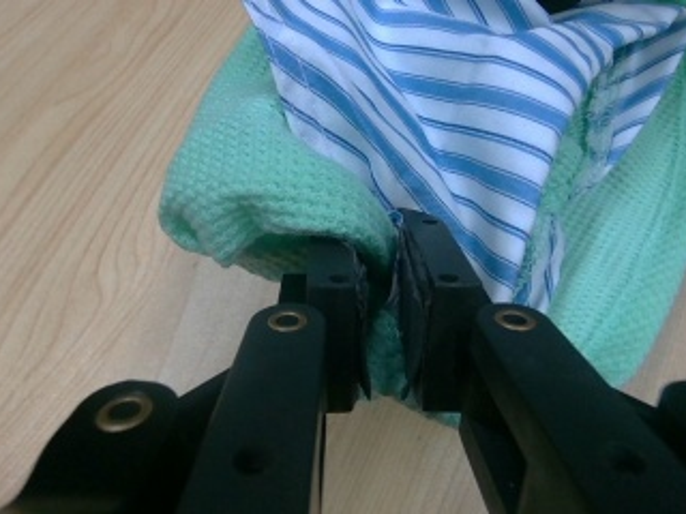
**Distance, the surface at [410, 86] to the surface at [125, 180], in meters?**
0.125 meters.

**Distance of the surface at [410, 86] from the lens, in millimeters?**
130 millimeters.

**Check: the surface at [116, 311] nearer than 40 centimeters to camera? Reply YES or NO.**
YES.

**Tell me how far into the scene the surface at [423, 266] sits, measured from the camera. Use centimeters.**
8.7 centimeters.

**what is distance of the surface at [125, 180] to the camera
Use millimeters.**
190 millimeters.

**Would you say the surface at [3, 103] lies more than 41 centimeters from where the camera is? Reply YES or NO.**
NO.

